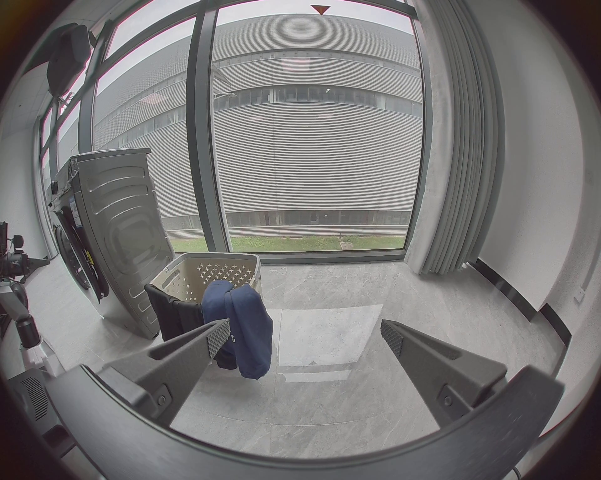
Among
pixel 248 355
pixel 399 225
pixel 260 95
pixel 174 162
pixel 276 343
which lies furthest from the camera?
pixel 399 225

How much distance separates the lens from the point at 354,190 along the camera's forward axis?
103.3 centimetres

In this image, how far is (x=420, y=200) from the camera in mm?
1007

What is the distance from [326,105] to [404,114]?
1.750 ft

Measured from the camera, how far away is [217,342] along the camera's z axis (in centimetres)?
8.9

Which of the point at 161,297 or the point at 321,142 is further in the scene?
the point at 321,142

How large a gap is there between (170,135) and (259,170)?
69.5 cm

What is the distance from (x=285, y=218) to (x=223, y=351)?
861 millimetres

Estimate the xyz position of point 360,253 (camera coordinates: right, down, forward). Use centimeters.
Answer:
(45.1, 10.6, 118.9)

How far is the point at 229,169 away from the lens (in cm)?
95.6

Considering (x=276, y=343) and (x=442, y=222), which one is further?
(x=442, y=222)

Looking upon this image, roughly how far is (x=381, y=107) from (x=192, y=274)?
1412 millimetres

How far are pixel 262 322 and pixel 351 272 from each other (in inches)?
31.10

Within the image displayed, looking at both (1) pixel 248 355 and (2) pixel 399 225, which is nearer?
(1) pixel 248 355

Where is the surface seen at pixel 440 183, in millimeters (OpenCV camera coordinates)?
(786, -319, 711)

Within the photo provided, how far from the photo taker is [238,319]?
36.6 centimetres

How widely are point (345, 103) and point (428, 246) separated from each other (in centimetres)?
101.5

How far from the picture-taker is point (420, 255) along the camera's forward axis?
91.5 centimetres

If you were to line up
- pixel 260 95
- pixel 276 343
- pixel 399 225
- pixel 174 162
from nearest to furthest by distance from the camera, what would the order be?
1. pixel 276 343
2. pixel 260 95
3. pixel 174 162
4. pixel 399 225

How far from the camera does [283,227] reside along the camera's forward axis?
1141 millimetres

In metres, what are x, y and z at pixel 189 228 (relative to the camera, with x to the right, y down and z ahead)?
(-0.848, -0.090, 1.100)

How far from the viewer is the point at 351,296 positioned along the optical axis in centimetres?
85.8

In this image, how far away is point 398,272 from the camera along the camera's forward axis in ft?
3.385
